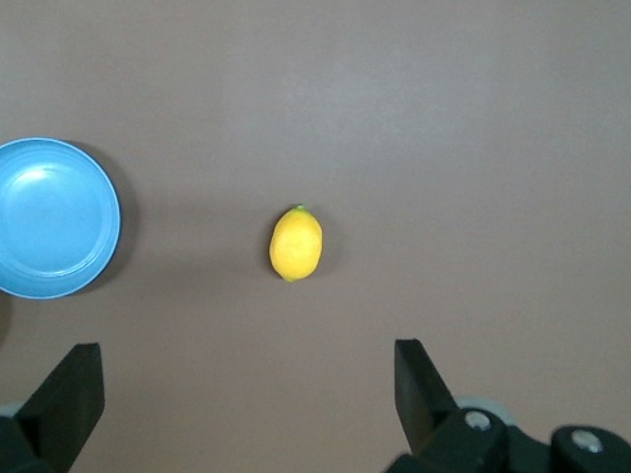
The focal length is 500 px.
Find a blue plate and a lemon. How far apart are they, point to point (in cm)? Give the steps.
Blue plate: pixel (39, 207), depth ≈ 62.0 cm
Lemon: pixel (295, 249), depth ≈ 57.3 cm
Gap in the image plane ≈ 32.4 cm
Depth gap = 62.0 - 57.3 = 4.7 cm
Distance = sqrt(gap in the image plane^2 + depth gap^2) = sqrt(32.4^2 + 4.7^2) = 32.7 cm
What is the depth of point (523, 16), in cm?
61.9
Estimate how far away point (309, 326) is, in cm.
63.8
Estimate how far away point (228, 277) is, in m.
0.634
